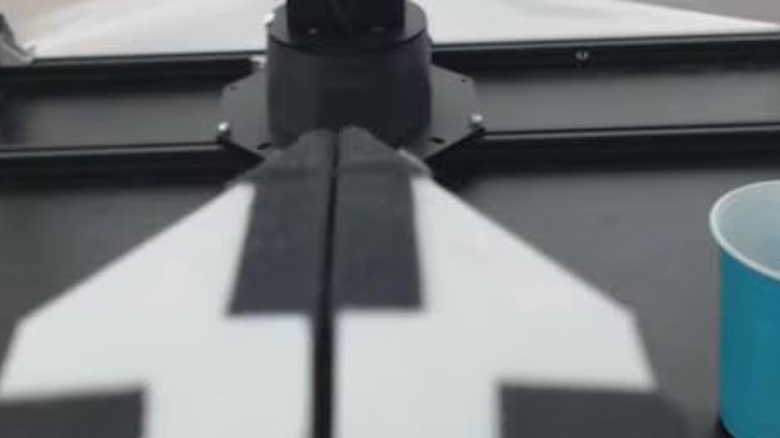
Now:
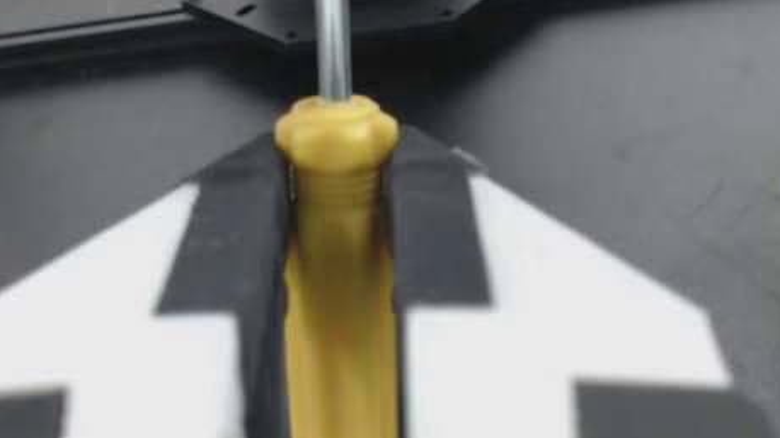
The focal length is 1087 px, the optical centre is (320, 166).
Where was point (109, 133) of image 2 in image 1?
[157, 222]
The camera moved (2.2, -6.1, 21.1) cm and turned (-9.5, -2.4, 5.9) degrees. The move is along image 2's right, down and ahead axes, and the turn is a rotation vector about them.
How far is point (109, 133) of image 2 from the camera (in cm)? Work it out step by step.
In image 1: (157, 222)
Lens distortion: small
With the camera's turn undone = (157, 222) rotated by (9.5, 2.4, -5.9) degrees = (200, 56)
Disparity in x = 200 − 109 = 91 px
Pixels from centre = 200 − 320 = -120 px
Depth = (focal length × move right − pixels from centre × move ahead) / disparity = (1087 × 2.2 − (-120) × 21.1) / 91 = (2391.4 − (-2532)) / 91 = 4923.4 / 91 = 54.1 cm
